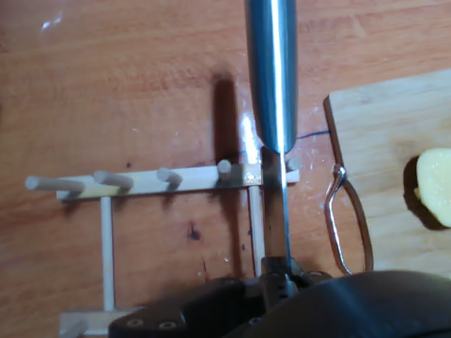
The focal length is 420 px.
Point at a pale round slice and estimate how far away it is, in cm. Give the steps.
Location: (448, 192)
Endpoints: (447, 149), (450, 227)
Span in pixels = sqrt((450 - 447)**2 + (227 - 149)**2) = 78 px
True span ~ 6.2 cm
Depth = focal length * true span / span in pixels = 420 * 6.2 / 78 = 33.4 cm
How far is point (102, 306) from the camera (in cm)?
37.8
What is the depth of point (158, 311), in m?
0.123
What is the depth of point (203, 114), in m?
0.390
